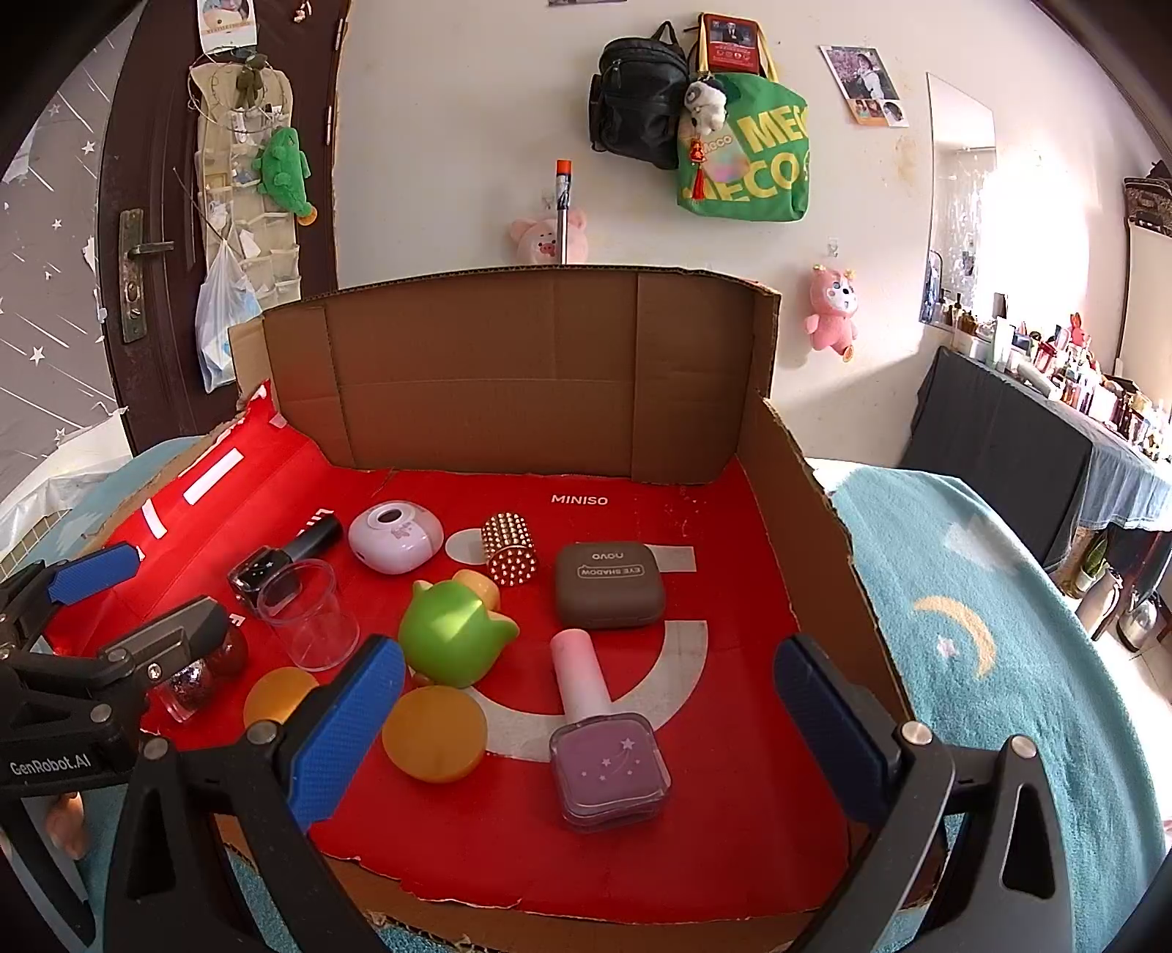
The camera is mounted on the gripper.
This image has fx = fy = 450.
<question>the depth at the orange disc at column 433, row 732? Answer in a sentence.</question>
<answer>The orange disc at column 433, row 732 appears at a camera distance of 13.0 centimetres.</answer>
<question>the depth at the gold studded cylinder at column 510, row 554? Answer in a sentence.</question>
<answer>The gold studded cylinder at column 510, row 554 appears at a camera distance of 21.3 centimetres.</answer>
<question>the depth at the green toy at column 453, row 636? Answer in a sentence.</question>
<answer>The green toy at column 453, row 636 appears at a camera distance of 15.1 centimetres.</answer>
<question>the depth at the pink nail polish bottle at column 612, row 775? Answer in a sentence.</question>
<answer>The pink nail polish bottle at column 612, row 775 appears at a camera distance of 11.9 centimetres.</answer>
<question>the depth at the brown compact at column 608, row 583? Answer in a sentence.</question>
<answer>The brown compact at column 608, row 583 appears at a camera distance of 19.4 centimetres.</answer>
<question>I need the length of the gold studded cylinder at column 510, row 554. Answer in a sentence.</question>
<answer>A ruler laid along the gold studded cylinder at column 510, row 554 would read about 3.7 centimetres.</answer>
